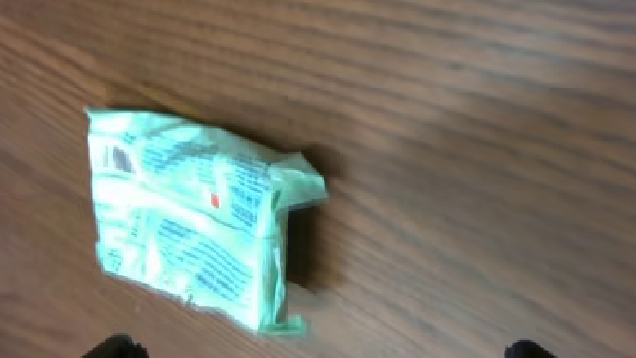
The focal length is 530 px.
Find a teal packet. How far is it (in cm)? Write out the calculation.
Position in the image: (197, 190)
Edge pixels: (183, 301), (211, 126)
Apparent size = √((211 - 183)² + (301 - 126)²) = 177 px
Physical size ≈ 7.0 cm
Distance = focal length × physical size / apparent size = 530 × 7.0 / 177 = 21.0 cm
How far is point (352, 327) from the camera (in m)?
0.219
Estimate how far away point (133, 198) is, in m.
0.219
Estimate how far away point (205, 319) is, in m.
0.254
